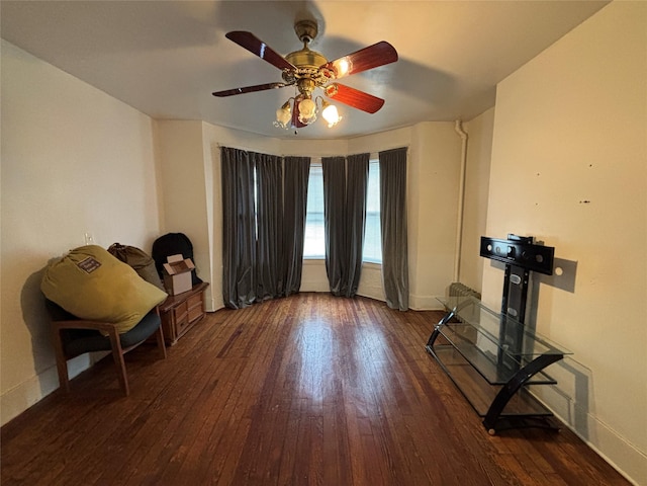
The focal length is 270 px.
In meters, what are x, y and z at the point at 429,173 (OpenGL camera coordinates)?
(1.39, 0.91, -3.52)

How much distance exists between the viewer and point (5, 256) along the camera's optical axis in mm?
1787

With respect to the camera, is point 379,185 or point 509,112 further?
point 379,185

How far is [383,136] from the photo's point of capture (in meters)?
3.85

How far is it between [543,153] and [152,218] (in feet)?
13.0

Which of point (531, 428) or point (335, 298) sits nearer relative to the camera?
point (531, 428)

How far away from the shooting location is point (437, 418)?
5.95ft

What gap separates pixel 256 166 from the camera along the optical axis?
393cm

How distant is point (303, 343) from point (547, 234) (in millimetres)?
2311

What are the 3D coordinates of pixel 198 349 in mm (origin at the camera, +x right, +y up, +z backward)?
(-1256, -1073, -2697)

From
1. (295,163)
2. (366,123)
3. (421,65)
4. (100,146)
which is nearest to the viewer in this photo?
(421,65)

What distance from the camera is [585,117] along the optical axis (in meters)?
1.62

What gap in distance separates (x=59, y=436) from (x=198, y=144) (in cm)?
299

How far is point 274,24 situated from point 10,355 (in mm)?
2770

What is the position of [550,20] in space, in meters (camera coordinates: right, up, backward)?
(1.33, 1.30, -1.57)

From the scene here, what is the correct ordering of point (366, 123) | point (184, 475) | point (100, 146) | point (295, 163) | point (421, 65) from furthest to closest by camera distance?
point (295, 163), point (366, 123), point (100, 146), point (421, 65), point (184, 475)

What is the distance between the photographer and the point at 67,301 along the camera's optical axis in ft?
6.07

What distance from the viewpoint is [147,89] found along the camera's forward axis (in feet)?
8.14

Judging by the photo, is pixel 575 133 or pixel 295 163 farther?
pixel 295 163

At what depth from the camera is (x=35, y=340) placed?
6.46 feet

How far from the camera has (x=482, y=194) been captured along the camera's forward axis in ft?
10.4

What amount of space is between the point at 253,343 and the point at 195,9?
270 cm

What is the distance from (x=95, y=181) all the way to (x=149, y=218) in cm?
81
